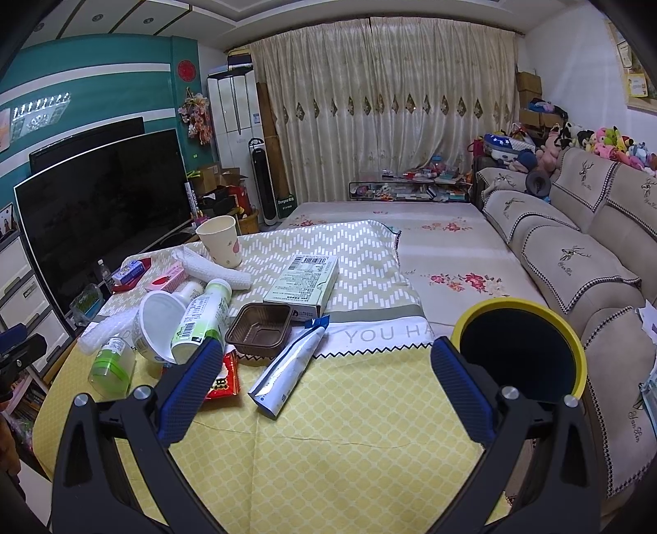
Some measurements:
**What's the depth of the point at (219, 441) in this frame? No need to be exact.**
Roughly 18 centimetres.

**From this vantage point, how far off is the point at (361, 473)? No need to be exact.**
Depth: 15 centimetres.

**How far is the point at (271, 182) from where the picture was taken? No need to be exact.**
244 centimetres or so.

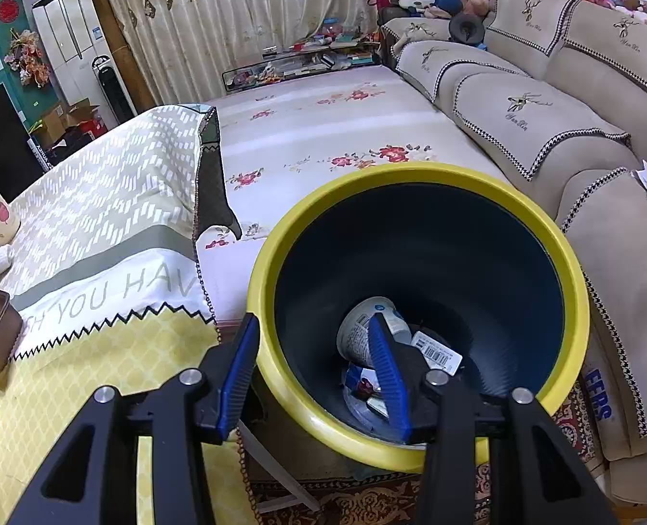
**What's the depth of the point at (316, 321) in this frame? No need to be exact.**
Roughly 28 centimetres.

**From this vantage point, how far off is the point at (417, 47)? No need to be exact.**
Depth: 130 centimetres.

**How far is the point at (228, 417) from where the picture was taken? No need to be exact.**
6 centimetres or so.

